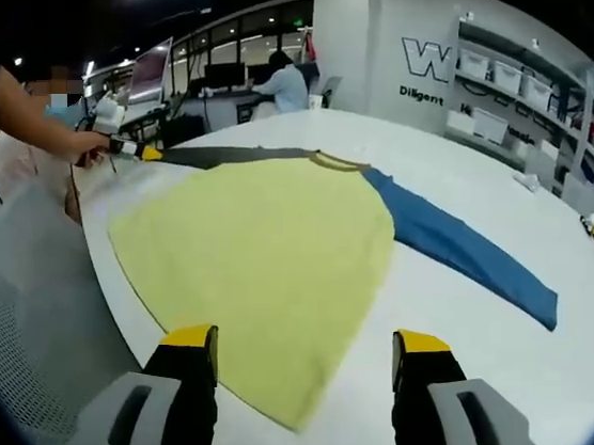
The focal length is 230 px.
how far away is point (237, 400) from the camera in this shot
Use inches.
about 4.8in
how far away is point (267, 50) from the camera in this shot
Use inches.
about 122.4in
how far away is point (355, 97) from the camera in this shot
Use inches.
about 87.9in
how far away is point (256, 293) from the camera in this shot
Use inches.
about 7.9in
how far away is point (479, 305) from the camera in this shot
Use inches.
about 7.0in
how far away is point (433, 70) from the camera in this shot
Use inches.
about 68.0in
